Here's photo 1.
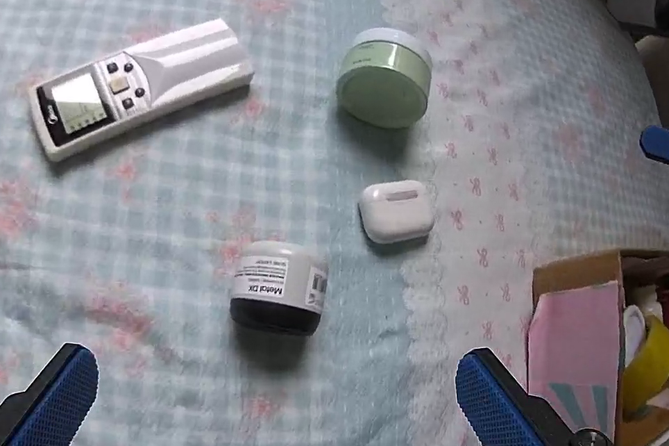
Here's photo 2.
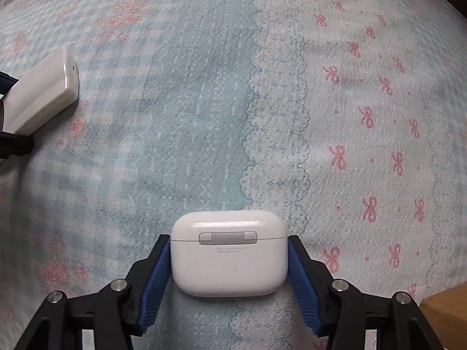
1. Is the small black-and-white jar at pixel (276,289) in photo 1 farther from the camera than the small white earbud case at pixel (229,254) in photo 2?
Yes
